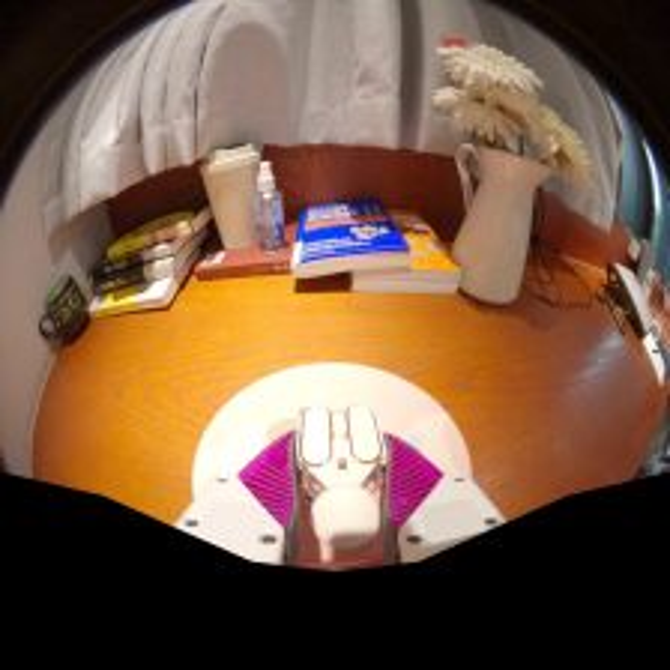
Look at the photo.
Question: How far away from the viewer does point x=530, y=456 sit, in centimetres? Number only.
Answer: 17.5

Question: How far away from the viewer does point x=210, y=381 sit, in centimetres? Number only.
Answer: 24.1

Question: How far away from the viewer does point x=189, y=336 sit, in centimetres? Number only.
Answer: 28.4

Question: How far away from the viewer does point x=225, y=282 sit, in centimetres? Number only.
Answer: 35.8

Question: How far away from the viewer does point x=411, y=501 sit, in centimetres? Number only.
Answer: 8.1

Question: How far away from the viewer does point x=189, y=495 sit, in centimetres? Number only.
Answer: 15.9

